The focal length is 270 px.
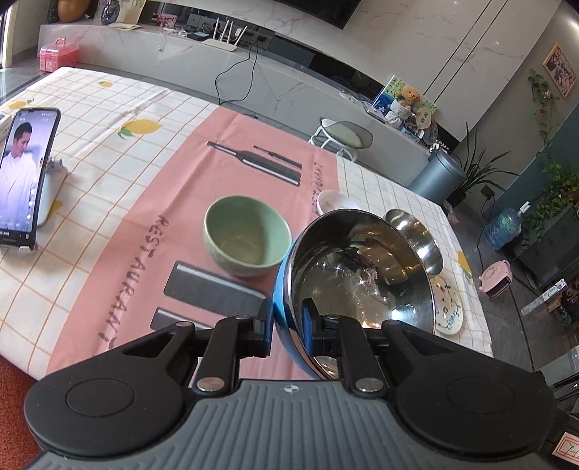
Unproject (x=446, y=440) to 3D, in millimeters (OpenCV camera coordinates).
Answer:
(31, 40, 36)

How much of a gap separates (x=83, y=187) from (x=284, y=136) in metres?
0.418

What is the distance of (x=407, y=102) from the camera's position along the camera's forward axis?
1.430 m

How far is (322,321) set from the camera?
0.362 ft

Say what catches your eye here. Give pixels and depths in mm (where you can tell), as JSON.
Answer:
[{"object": "green bowl", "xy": [248, 235], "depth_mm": 319}, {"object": "phone", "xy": [25, 177]}]

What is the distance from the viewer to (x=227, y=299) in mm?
273

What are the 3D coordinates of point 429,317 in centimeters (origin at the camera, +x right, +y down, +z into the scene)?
(10.2, 5.5, 17.4)

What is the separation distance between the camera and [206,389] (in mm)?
57

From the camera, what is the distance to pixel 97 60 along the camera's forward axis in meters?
1.120

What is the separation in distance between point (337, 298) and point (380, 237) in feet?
0.186

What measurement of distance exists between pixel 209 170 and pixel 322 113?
49.53 inches

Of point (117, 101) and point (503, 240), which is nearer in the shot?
point (117, 101)

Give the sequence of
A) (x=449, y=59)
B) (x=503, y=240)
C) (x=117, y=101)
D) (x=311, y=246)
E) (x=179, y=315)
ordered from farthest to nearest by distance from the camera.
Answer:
(x=503, y=240) → (x=449, y=59) → (x=117, y=101) → (x=179, y=315) → (x=311, y=246)

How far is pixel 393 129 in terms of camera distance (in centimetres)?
148.4

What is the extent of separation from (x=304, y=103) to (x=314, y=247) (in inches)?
57.15

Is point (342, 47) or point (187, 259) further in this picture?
point (342, 47)

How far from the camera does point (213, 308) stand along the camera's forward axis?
26.0 cm

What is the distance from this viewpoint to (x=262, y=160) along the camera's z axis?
456mm
